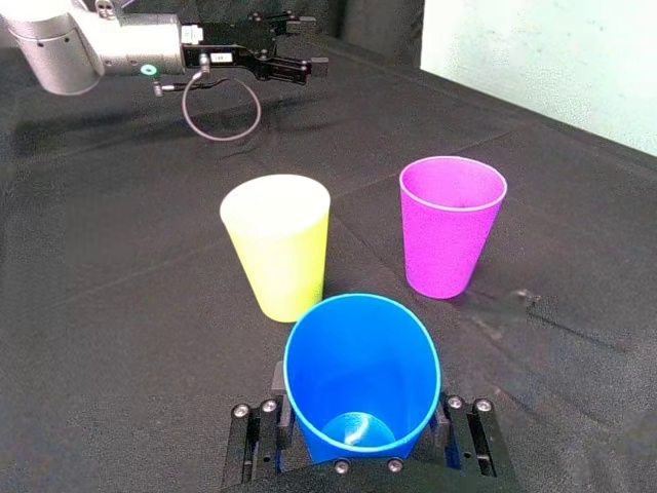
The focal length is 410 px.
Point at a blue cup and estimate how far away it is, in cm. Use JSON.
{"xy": [361, 367], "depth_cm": 18.9}
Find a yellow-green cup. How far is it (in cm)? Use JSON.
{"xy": [274, 216], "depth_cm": 26.0}
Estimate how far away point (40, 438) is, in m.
0.217
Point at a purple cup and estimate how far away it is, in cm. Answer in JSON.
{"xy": [453, 195], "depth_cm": 28.4}
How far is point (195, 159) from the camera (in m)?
0.455
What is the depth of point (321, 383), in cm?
18.8
